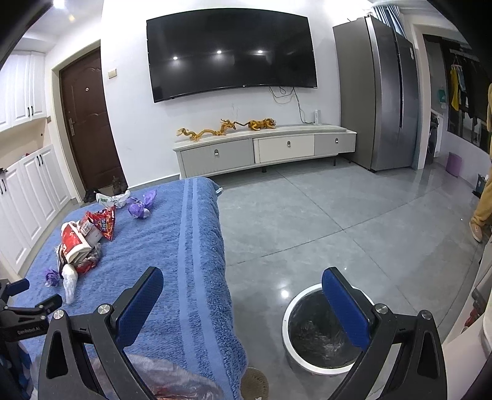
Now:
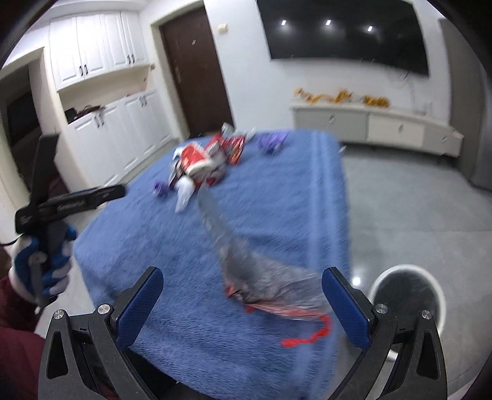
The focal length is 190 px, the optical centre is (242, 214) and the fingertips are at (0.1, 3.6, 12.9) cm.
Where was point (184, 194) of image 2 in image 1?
[69, 284]
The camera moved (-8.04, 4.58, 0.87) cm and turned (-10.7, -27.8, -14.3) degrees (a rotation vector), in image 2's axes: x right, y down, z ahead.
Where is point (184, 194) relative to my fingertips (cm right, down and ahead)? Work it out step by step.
Match in image 1: (69, 284)
Lens distortion: too large to triangulate
Depth ≈ 34.3 cm
Right of the camera ≈ -10.9 cm
Down from the camera ≈ -3.7 cm
From the fingertips = (right, down, depth) - fingertips = (-10.9, -3.7, 34.3) - (0.1, 3.6, 12.9) = (-11.0, -7.3, 21.4) cm
Between the fingers? no
